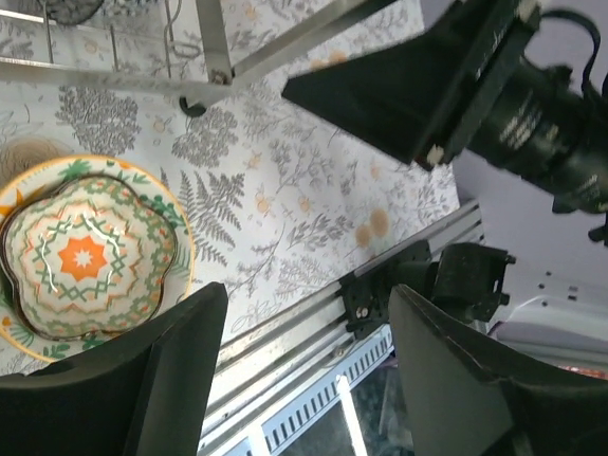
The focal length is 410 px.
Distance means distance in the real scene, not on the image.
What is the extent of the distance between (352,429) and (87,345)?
13.57 inches

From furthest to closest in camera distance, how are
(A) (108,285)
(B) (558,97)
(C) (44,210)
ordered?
(A) (108,285)
(C) (44,210)
(B) (558,97)

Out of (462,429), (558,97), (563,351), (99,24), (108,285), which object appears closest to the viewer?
(462,429)

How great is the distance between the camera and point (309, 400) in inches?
17.12

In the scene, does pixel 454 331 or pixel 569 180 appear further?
pixel 569 180

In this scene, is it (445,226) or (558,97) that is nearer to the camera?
(558,97)

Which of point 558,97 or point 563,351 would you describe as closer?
point 558,97

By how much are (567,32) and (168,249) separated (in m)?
0.640

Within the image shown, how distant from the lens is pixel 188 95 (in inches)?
13.18

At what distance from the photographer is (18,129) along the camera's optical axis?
275mm

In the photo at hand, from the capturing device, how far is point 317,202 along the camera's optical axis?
46.7 cm

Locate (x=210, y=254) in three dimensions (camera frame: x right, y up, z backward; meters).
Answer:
(-0.083, -0.024, -0.368)

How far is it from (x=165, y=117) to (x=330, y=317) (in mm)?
272

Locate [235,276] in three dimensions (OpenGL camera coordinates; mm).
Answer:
(-64, -45, -384)

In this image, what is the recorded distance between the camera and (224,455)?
36.1cm

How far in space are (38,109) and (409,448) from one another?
56.9 cm

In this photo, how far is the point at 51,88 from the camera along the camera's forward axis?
0.292 meters

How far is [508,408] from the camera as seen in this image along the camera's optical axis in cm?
5.9

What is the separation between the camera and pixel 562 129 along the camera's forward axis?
21.9cm

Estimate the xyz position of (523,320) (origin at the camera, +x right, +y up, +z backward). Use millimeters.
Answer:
(239, -100, -436)

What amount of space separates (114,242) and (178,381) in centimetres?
21.2

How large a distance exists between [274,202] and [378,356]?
247mm

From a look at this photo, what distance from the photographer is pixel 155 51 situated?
34.6 cm
